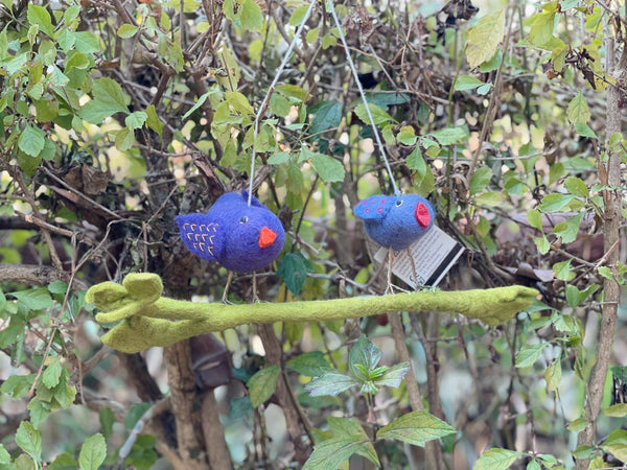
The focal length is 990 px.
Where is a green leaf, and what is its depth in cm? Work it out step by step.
Pixel: (416, 428)
Edges: (378, 430), (453, 427)
Span in pixels = √((453 − 378)² + (430 − 427)²) = 75 px
True span ≈ 4.3 cm
Distance = focal length × true span / span in pixels = 990 × 4.3 / 75 = 56.8 cm
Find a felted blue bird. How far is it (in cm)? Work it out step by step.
Pixel: (234, 234)
Edges: (178, 225), (284, 241)
Span in pixels = √((284 − 178)² + (241 − 225)²) = 107 px
True span ≈ 5.7 cm
Distance = focal length × true span / span in pixels = 990 × 5.7 / 107 = 52.7 cm
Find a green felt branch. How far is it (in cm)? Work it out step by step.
Pixel: (212, 318)
Edges: (96, 314), (532, 302)
Span in pixels = √((532 − 96)² + (314 − 302)²) = 436 px
True span ≈ 23.5 cm
Distance = focal length × true span / span in pixels = 990 × 23.5 / 436 = 53.4 cm
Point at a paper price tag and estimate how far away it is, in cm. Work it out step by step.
Pixel: (424, 258)
Edges: (392, 268), (463, 247)
Span in pixels = √((463 − 392)² + (268 − 247)²) = 74 px
True span ≈ 4.4 cm
Distance = focal length × true span / span in pixels = 990 × 4.4 / 74 = 58.9 cm
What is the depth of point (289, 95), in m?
0.581
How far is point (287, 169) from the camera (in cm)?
59.4
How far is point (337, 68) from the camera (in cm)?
69.8
